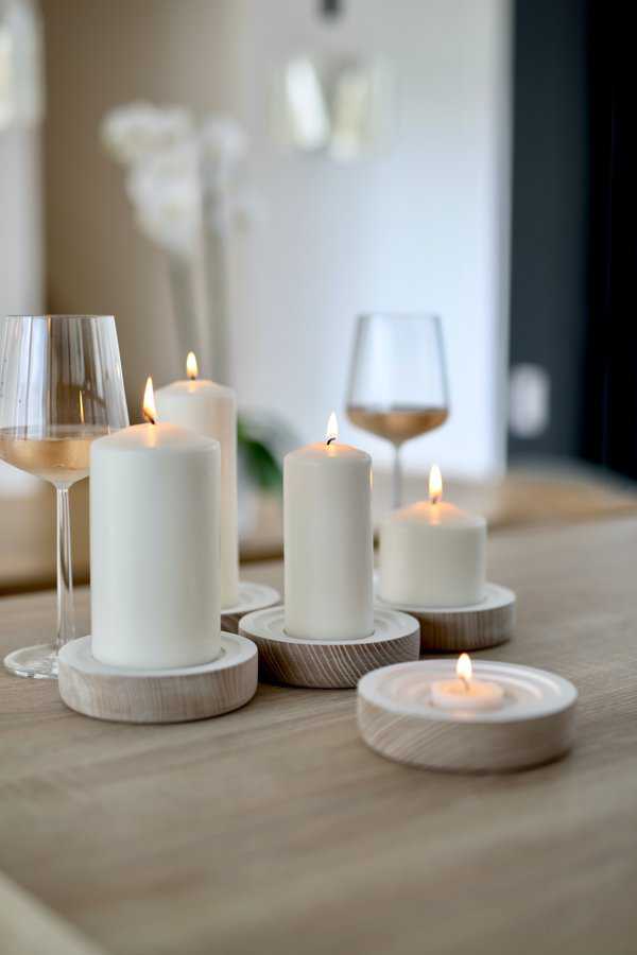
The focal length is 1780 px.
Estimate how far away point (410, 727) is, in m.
0.897
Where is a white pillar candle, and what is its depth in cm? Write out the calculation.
Location: (154, 547)
Edge pixels: (150, 396), (156, 667)
Size in pixels = √((156 − 150)² + (667 − 396)²) = 271 px
Real size ≈ 14.7 cm
Distance = focal length × real size / size in pixels = 1780 × 14.7 / 271 = 96.6 cm
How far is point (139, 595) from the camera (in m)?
0.956
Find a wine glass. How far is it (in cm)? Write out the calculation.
Location: (398, 380)
Edge pixels: (396, 505), (398, 316)
Size in pixels = √((398 − 396)² + (505 − 316)²) = 189 px
Real size ≈ 14.7 cm
Distance = focal length × real size / size in pixels = 1780 × 14.7 / 189 = 138.4 cm
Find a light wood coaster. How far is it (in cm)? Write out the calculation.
Location: (466, 730)
Edge pixels: (358, 713), (572, 722)
Size in pixels = √((572 − 358)² + (722 − 713)²) = 214 px
Real size ≈ 10.9 cm
Distance = focal length × real size / size in pixels = 1780 × 10.9 / 214 = 90.7 cm
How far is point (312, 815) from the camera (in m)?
0.844
